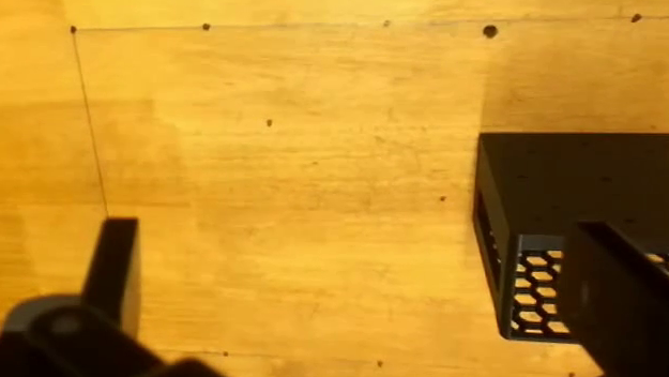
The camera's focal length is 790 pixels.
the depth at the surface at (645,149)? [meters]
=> 0.570 m
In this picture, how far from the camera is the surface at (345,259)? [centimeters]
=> 65.4 cm
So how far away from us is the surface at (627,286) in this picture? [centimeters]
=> 14.6 cm
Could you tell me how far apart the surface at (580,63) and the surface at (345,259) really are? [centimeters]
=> 23.1 cm
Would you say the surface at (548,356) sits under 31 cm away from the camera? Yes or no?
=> No
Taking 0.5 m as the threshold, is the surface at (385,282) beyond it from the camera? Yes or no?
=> Yes
